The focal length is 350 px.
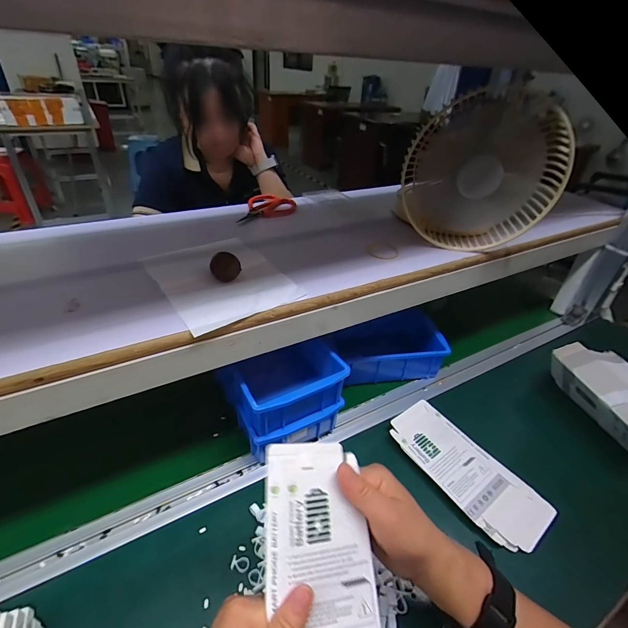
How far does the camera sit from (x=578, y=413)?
58.3cm

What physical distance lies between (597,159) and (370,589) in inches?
96.13

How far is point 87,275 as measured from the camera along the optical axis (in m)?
0.396

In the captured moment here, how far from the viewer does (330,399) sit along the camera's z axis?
46.2 cm

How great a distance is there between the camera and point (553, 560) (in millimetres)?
465

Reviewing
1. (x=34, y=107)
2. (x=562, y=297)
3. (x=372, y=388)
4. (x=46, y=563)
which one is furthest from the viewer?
(x=34, y=107)

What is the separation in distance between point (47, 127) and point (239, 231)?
222.2cm

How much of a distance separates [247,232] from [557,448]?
604mm

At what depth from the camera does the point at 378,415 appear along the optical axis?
55.1cm

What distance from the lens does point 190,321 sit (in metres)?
0.338

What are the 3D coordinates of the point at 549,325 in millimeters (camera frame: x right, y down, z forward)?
(515, 26, 775)

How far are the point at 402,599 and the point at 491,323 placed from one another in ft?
2.763

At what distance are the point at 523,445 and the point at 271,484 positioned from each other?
54.8cm

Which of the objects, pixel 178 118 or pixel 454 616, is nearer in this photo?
pixel 454 616

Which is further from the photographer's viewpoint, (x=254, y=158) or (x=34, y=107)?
(x=34, y=107)

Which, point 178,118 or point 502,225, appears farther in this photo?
point 178,118

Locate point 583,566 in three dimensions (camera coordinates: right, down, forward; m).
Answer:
(0.339, 0.317, 0.446)

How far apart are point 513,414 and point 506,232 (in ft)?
1.100

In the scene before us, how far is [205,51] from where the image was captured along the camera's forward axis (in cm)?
73.7

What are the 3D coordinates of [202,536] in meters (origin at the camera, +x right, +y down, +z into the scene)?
(-0.124, 0.247, 0.394)

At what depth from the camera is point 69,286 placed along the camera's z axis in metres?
0.377

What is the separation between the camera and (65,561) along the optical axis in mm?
368

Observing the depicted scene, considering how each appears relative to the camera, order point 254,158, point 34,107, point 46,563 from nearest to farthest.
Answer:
1. point 46,563
2. point 254,158
3. point 34,107
